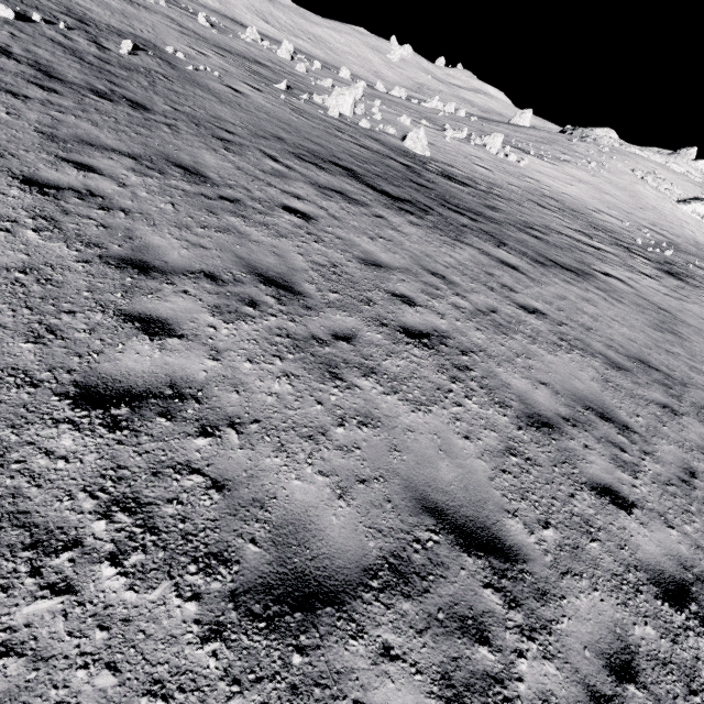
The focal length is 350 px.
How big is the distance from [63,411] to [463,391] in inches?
174

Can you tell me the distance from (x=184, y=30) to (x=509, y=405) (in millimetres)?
33115

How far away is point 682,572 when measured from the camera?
3865mm

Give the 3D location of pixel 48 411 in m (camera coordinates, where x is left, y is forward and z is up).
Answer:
(2.36, 2.74, -0.47)

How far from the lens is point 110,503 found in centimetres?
244

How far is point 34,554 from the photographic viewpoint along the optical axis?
210 centimetres

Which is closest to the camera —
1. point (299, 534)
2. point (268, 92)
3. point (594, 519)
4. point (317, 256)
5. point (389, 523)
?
point (299, 534)

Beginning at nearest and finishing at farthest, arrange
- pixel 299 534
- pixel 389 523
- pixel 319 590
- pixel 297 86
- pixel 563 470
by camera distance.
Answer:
pixel 319 590
pixel 299 534
pixel 389 523
pixel 563 470
pixel 297 86

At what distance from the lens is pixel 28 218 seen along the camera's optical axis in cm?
435

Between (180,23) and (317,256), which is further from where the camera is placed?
(180,23)

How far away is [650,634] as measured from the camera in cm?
317

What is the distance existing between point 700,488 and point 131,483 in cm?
740

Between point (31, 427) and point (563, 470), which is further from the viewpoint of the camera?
point (563, 470)

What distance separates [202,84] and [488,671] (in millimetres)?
18624

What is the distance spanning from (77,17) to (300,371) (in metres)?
21.0

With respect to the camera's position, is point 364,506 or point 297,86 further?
point 297,86

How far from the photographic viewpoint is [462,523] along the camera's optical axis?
333 cm

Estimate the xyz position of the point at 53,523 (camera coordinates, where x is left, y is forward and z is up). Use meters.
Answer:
(1.91, 2.25, -1.09)

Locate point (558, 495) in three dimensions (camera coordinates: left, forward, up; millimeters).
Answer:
(-2380, 4062, -1657)

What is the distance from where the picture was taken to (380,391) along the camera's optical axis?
4.30 m

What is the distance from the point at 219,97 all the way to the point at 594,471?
53.9 feet

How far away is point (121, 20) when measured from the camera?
18078 millimetres

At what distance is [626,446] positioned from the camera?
17.7ft
